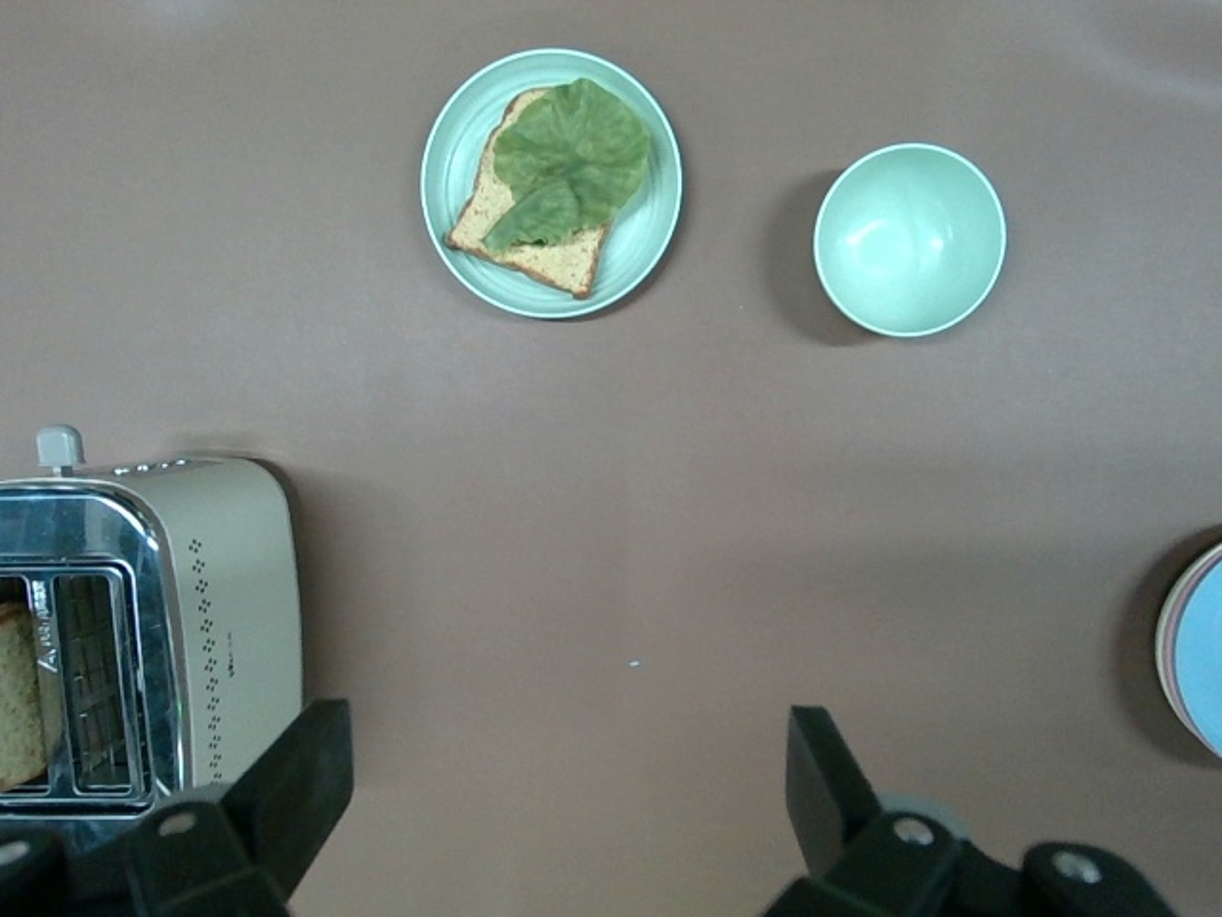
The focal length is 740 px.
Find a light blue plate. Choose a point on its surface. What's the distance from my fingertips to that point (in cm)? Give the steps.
Where the fingertips would meet: at (570, 746), depth ~ 16.4 cm
Light blue plate: at (642, 228), depth ~ 57.2 cm
Forward = object depth - fingertip depth = 57.2 - 16.4 = 40.8 cm
Right of the fingertips ~ 3.0 cm
Down from the fingertips ~ -24.7 cm
Straight-line distance = sqrt(forward**2 + right**2 + down**2) = sqrt(40.8**2 + 3.0**2 + (-24.7)**2) = 47.8 cm
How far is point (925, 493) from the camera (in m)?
0.59
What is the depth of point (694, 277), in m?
0.58
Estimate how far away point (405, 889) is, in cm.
64.2
